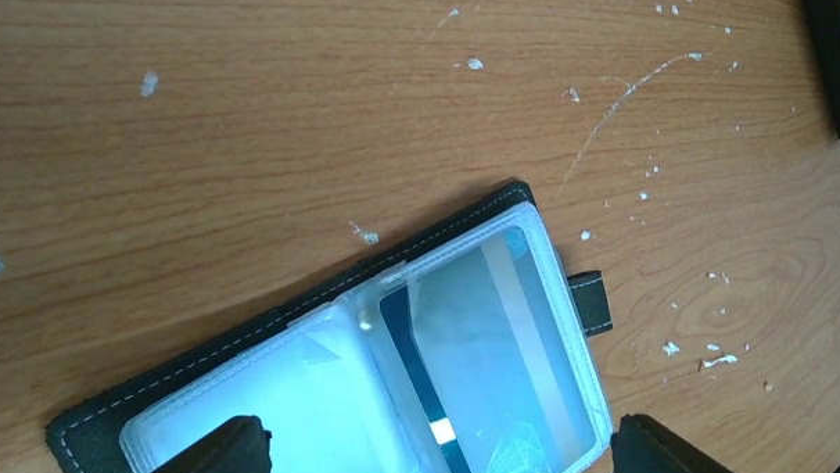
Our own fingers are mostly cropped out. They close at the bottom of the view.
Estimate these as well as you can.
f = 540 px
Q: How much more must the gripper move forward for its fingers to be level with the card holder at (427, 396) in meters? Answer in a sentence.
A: In the gripper's forward direction, the gap from the tips to the card holder at (427, 396) measures 0.055 meters.
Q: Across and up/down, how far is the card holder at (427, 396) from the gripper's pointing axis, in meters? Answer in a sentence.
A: In the end effector's frame, pointing the fingers straight at the card holder at (427, 396) calls for a shift of 0.003 meters left and 0.034 meters down.
